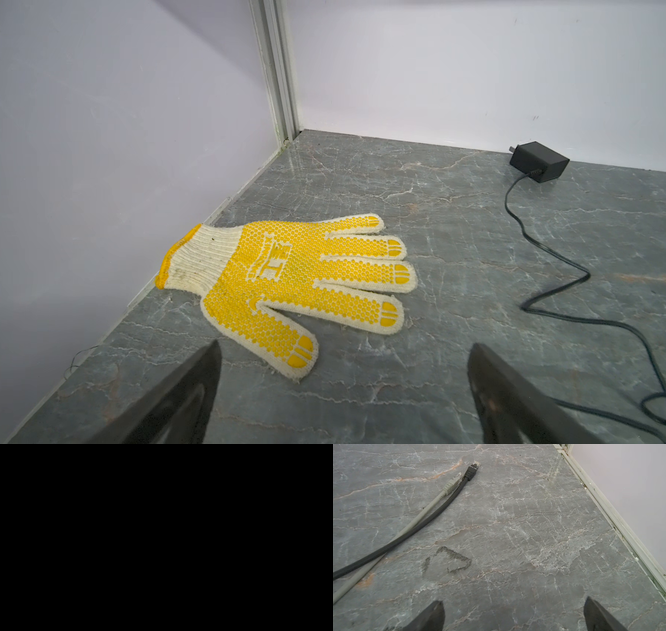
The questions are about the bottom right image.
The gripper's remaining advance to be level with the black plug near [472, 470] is 21.8 centimetres.
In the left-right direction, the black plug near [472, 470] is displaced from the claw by 6.7 centimetres left.
